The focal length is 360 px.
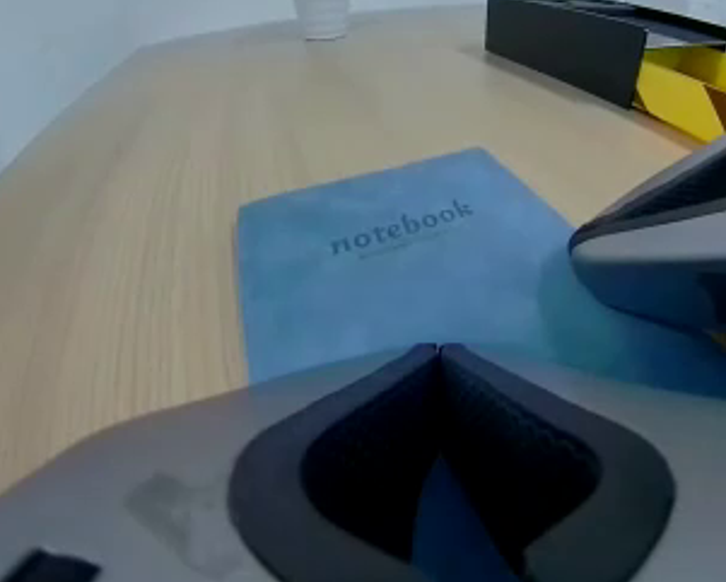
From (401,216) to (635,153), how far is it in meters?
0.190

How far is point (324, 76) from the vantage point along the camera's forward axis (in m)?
0.371

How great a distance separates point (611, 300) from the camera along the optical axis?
0.123 m

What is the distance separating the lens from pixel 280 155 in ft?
0.816

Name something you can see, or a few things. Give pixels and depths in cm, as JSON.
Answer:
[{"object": "notebook", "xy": [375, 249], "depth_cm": 15.7}]

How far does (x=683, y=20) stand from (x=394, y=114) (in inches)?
16.03

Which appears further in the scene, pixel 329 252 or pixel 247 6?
pixel 247 6

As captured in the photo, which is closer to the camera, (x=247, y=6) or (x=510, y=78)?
(x=510, y=78)

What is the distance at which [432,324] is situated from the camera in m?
0.140

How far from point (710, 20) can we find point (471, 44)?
121.0cm

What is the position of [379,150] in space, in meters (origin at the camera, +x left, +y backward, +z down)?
(-0.010, -0.240, -0.096)

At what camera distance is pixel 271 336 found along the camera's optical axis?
0.147 metres

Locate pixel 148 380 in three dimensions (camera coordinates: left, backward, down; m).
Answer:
(0.083, -0.142, 0.038)

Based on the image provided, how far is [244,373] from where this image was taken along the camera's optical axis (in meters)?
0.145

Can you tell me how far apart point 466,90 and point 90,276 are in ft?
1.093

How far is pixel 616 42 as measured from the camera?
0.223 metres

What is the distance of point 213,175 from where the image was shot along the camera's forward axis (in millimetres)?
240

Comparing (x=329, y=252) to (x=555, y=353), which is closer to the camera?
(x=555, y=353)
